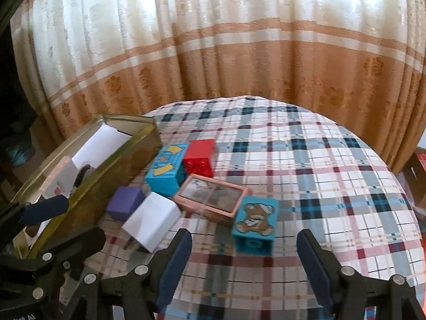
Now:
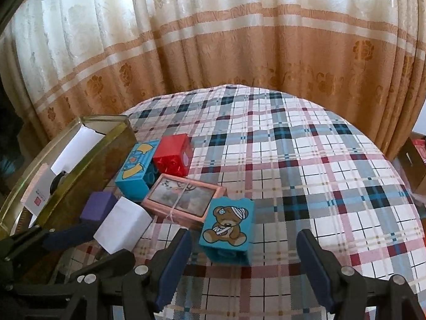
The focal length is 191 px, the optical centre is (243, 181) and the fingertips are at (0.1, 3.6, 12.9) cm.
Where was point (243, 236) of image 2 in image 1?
[270, 228]
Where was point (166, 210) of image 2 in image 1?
[196, 206]
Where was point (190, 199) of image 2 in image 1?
[219, 197]
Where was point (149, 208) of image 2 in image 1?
[180, 203]
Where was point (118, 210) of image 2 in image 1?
[150, 204]
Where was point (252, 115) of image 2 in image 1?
[271, 126]
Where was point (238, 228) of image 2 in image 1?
[266, 222]
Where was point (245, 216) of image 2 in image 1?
[272, 212]
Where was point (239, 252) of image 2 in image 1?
[266, 242]
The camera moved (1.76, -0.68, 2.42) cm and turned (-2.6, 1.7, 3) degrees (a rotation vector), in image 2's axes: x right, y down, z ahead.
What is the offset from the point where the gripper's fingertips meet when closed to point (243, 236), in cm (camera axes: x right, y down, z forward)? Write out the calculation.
In image 1: (270, 228)
Lens distortion: small
Corrected for the turn = (270, 228) rotated by (2.6, -1.7, -3) degrees = (266, 217)
Shift in x = 266 - 243 = 23 px
Pixels from centre = 266 - 243 = 23 px
Depth = (focal length * move right - pixels from centre * move ahead) / shift = (191 * 1.76 - 23 * 2.42) / 23 = (336.16 - 55.66) / 23 = 280.5 / 23 = 12.2 cm
Right of the camera = (x - centre x) * depth / focal length = (243 - 243) * 12.2 / 191 = 0.0 cm
Down from the camera = (y - centre y) * depth / focal length = (236 - 181) * 12.2 / 191 = 3.5 cm
Offset = (right, down, depth) - fingertips = (0.0, 3.5, 12.2) - (0.1, 3.6, 12.9) = (-0.1, -0.1, -0.7) cm
Would the fingertips close on that exact spot? yes
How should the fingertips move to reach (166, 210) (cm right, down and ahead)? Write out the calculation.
In image 1: (196, 206)
Lens distortion: too large to triangulate
Estimated depth ~ 15.4 cm
Right of the camera ~ -6.6 cm
Down from the camera ~ 2.5 cm
Offset = (right, down, depth) - fingertips = (-6.6, 2.5, 15.4) - (0.1, 3.6, 12.9) = (-6.7, -1.1, 2.5) cm
Would the fingertips close on that exact spot? no
